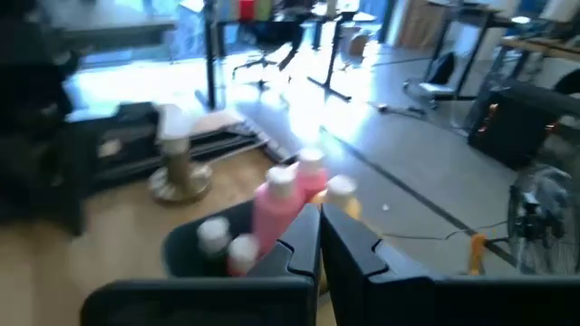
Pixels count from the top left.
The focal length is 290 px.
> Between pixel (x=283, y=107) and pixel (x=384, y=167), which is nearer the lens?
pixel (x=384, y=167)
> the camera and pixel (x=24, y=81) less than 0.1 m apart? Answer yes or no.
No.
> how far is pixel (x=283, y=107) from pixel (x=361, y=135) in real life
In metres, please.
0.79
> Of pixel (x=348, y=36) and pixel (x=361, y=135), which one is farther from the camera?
pixel (x=348, y=36)
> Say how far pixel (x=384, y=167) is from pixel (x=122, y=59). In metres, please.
2.88
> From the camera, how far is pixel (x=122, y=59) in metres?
3.08
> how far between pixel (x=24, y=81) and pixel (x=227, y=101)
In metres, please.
2.65
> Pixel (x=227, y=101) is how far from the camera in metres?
2.76
